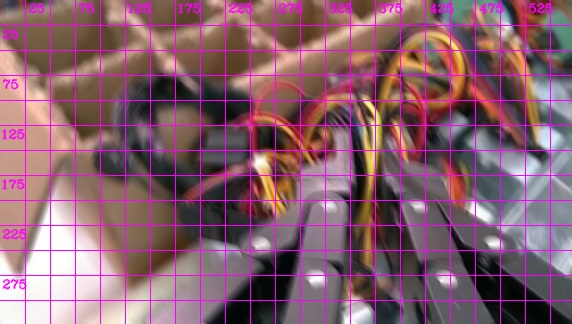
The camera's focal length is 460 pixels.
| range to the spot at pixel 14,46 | 0.420 m. |
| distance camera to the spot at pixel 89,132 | 0.410 m. |
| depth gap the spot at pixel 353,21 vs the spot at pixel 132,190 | 0.105 m. |
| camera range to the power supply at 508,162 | 0.392 m. |
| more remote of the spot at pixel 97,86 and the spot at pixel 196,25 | The spot at pixel 196,25. |
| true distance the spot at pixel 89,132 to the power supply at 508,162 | 0.365 m. |
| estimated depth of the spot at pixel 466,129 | 0.412 m. |
